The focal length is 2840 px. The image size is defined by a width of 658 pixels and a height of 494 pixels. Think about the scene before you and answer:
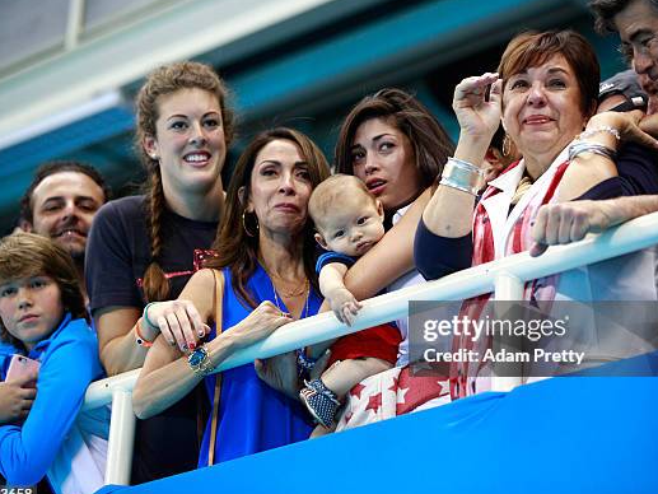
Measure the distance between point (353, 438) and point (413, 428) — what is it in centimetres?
19

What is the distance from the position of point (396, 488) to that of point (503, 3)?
6777 millimetres

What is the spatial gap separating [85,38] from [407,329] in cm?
908

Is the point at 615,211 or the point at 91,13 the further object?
the point at 91,13

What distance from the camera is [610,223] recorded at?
17.0ft

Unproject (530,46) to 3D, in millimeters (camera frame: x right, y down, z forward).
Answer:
(437, -436, 6167)

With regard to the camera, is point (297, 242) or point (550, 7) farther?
point (550, 7)

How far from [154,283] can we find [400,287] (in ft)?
3.69

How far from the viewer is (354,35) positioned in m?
13.2

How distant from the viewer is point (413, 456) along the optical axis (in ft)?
18.8

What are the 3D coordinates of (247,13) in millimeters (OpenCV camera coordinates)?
(-390, -1119, 13605)

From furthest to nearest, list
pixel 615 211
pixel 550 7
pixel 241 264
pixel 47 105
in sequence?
pixel 47 105
pixel 550 7
pixel 241 264
pixel 615 211

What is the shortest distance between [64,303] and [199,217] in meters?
0.48

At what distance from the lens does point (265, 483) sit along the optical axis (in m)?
6.14

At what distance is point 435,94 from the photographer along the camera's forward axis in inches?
527

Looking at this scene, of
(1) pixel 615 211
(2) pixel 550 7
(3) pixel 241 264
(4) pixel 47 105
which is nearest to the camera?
(1) pixel 615 211

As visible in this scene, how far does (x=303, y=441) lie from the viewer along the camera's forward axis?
6164mm

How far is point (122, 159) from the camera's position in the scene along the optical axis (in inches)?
599

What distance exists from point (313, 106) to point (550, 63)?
822 cm

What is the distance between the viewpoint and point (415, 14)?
12735mm

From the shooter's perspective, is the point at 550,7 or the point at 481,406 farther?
the point at 550,7

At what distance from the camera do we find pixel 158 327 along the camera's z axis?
671cm

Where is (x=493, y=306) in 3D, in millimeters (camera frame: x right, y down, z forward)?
(318, 114, 5487)
